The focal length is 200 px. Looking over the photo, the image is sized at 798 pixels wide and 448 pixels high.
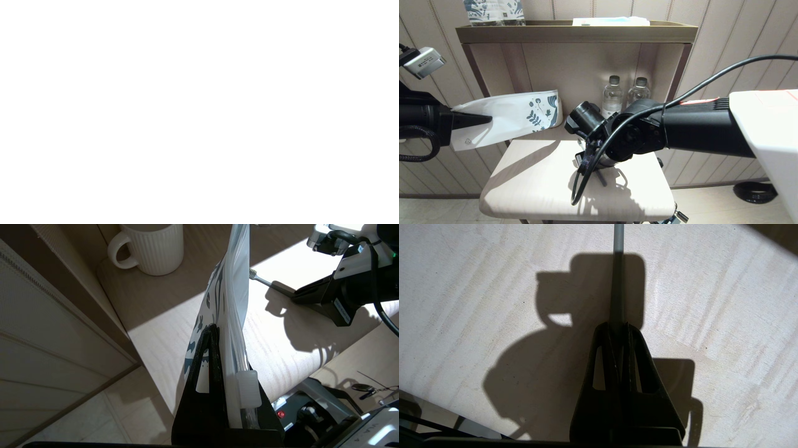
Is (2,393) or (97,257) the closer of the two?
(97,257)

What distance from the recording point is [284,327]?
1.093ft

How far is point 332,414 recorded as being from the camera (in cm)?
78.4

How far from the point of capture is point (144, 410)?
105.9 cm

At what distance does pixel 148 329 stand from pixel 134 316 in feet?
0.113

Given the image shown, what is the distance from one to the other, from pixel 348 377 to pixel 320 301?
1.033 m

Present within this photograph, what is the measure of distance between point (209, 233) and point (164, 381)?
0.290 m

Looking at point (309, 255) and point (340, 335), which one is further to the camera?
point (309, 255)

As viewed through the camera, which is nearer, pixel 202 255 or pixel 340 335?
pixel 340 335

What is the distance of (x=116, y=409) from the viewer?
105.5 centimetres

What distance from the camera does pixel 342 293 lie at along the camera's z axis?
0.288 meters

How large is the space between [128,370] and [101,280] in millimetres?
770

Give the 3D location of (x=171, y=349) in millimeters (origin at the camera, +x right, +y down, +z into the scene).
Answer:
(-45, 18, 313)

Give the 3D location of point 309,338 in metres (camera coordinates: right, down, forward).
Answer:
(0.175, 0.000, 0.329)

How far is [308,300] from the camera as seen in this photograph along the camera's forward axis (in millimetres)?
320

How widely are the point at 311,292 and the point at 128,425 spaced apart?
1.037m

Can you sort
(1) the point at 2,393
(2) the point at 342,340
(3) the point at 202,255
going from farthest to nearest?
(1) the point at 2,393 → (3) the point at 202,255 → (2) the point at 342,340

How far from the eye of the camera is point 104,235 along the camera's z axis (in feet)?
1.066

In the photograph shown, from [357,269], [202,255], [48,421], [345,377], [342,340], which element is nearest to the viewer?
[357,269]

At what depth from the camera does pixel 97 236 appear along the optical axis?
0.320m

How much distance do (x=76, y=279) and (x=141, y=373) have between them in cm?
98.4

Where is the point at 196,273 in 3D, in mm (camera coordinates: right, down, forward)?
(-8, -114, 361)

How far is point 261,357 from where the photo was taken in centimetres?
31.5
